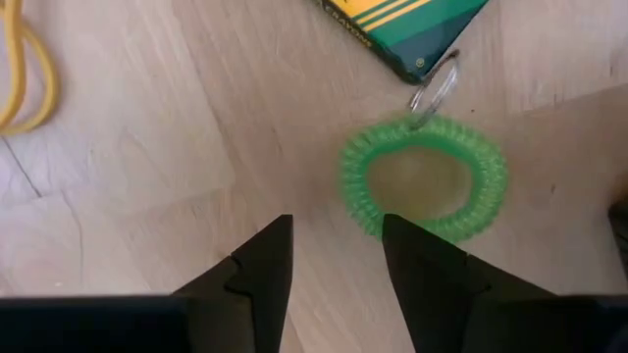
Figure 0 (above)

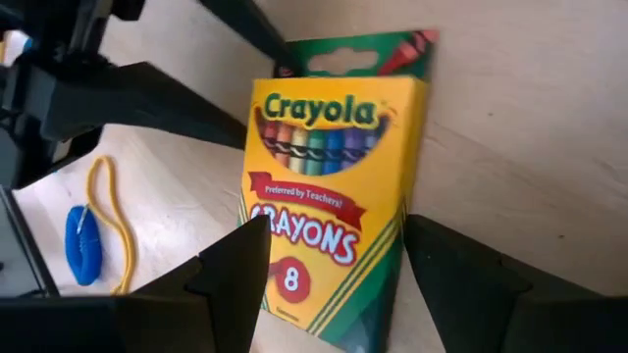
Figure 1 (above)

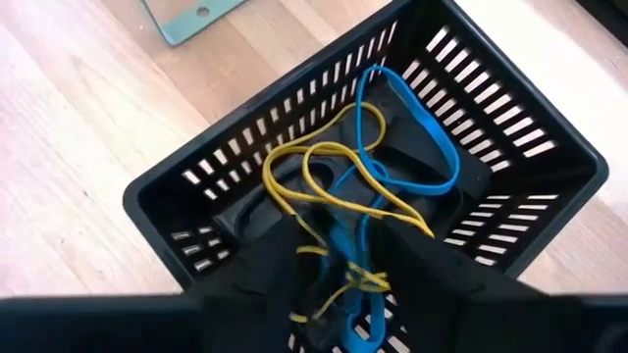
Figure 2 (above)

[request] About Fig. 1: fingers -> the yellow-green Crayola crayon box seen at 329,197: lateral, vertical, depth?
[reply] 0.005 meters left, 0.007 meters up and 0.010 meters forward
